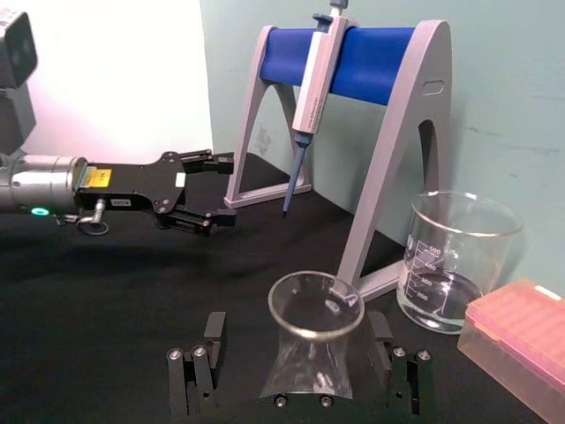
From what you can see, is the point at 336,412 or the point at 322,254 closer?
the point at 336,412

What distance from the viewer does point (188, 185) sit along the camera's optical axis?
2.185 feet

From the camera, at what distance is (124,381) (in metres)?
0.289

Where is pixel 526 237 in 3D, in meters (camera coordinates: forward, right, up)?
(0.343, 0.245, -0.025)

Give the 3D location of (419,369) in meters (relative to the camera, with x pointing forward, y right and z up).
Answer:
(0.130, 0.053, -0.060)

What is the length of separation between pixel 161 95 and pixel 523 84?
916 mm

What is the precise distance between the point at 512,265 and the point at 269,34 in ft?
1.387

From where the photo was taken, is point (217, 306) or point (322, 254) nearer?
point (217, 306)

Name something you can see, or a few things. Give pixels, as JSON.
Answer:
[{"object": "erlenmeyer flask", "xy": [311, 346]}]

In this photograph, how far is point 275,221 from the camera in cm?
54.7

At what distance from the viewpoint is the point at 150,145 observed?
1049 mm

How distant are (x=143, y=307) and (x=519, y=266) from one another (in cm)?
39.5

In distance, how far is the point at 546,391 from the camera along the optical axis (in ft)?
0.852

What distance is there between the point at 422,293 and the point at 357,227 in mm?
89

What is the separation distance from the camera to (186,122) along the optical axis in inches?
42.05

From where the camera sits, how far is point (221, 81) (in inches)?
37.45

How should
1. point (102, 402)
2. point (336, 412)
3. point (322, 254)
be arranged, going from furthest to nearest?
point (322, 254) → point (102, 402) → point (336, 412)

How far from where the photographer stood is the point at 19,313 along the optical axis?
0.358 m
